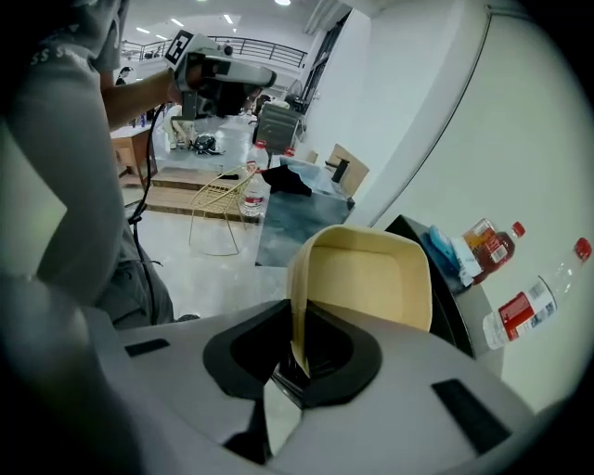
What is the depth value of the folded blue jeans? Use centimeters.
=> folded blue jeans not found
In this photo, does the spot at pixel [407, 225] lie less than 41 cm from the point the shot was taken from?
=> yes
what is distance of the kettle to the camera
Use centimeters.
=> not in the image
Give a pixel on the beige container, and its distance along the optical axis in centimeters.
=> [367, 278], 14.7 cm
